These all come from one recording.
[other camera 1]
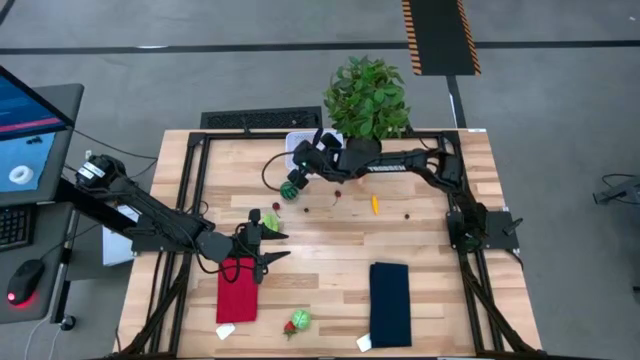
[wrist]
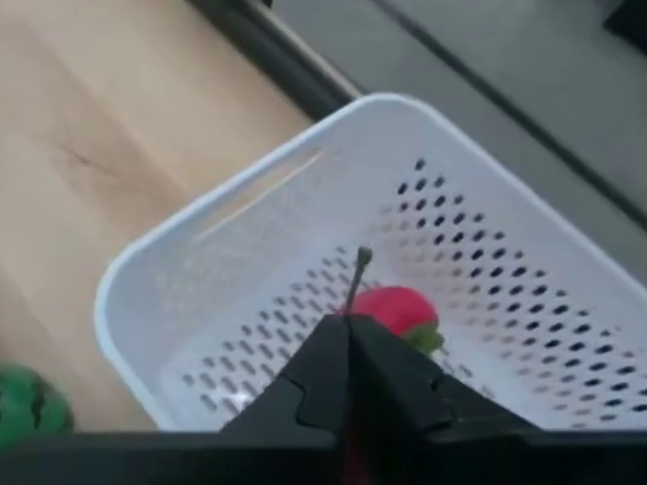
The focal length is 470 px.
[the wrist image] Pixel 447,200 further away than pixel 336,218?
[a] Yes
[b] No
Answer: [b]
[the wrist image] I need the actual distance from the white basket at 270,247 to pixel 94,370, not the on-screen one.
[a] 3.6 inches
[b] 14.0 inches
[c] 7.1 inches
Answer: [a]
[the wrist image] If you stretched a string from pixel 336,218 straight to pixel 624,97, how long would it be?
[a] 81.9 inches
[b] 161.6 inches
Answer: [a]
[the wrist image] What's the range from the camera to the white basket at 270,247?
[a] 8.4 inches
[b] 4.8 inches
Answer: [a]
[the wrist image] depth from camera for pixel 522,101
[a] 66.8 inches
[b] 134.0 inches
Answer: [a]
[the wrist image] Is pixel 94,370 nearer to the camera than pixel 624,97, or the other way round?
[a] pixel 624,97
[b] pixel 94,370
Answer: [b]
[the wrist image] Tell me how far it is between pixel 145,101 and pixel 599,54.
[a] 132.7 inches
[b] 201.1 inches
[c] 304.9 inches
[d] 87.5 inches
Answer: [d]
